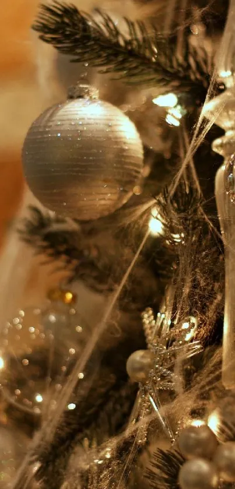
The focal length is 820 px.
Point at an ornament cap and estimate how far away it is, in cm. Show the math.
Pixel: (83, 91)
Edge pixels: (68, 91), (98, 92)
Size in pixels = √((98 − 68)² + (92 − 91)²) = 30 px
Actual size ≈ 1.7 cm
Distance = focal length × actual size / size in pixels = 820 × 1.7 / 30 = 46.5 cm
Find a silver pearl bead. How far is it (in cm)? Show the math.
Pixel: (197, 442)
Edge pixels: (178, 441), (217, 443)
Size in pixels = √((217 − 178)² + (443 − 441)²) = 39 px
Actual size ≈ 1.7 cm
Distance = focal length × actual size / size in pixels = 820 × 1.7 / 39 = 35.7 cm
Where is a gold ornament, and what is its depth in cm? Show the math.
Pixel: (83, 157)
Edge pixels: (81, 220), (84, 84)
Size in pixels = √((84 − 81)² + (220 − 84)²) = 136 px
Actual size ≈ 7.3 cm
Distance = focal length × actual size / size in pixels = 820 × 7.3 / 136 = 44.0 cm
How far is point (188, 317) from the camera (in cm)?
40.6
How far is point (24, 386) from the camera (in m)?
0.574
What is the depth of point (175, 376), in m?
0.416
